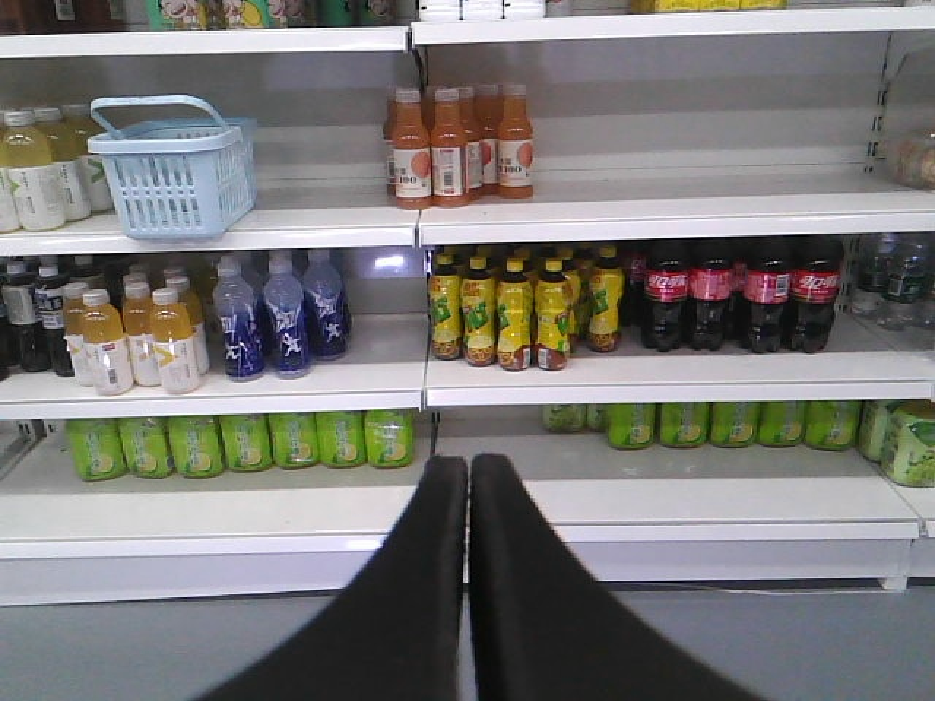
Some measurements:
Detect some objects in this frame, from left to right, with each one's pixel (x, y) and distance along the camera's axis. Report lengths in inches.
green can: [97, 453], 57.6 in
orange juice bottle: [104, 336], 48.9 in
green can: [146, 451], 57.6 in
orange juice bottle: [173, 333], 48.8 in
light blue basket: [174, 180], 42.0 in
green can: [195, 441], 57.0 in
green can: [247, 447], 58.1 in
green can: [294, 435], 58.1 in
green can: [341, 434], 57.7 in
green can: [389, 434], 57.4 in
orange juice bottle: [411, 140], 48.0 in
orange juice bottle: [449, 139], 48.3 in
orange juice bottle: [472, 129], 50.3 in
orange juice bottle: [488, 107], 51.8 in
orange juice bottle: [514, 129], 50.6 in
green can: [630, 425], 58.8 in
green can: [682, 425], 58.5 in
green can: [734, 424], 58.4 in
green can: [782, 424], 58.3 in
green can: [832, 425], 57.6 in

